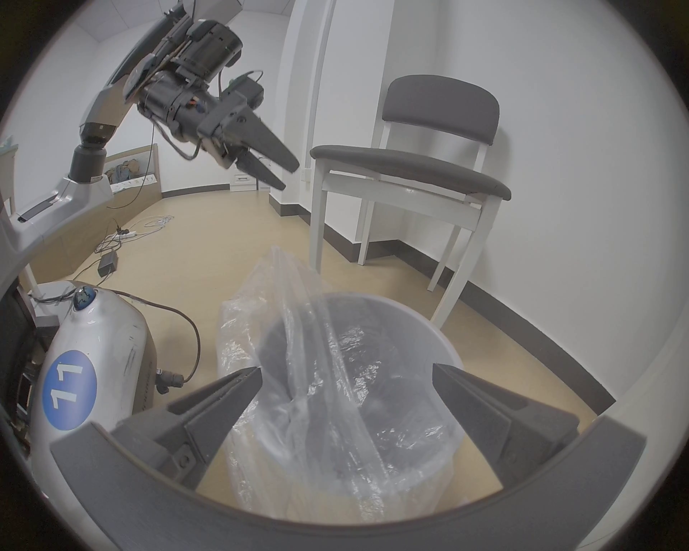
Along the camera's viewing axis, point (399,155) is 27 cm out.
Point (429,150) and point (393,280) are 60 cm apart.
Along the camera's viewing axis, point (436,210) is 29 cm out.
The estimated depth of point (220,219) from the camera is 118 cm.
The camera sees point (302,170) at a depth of 113 cm.
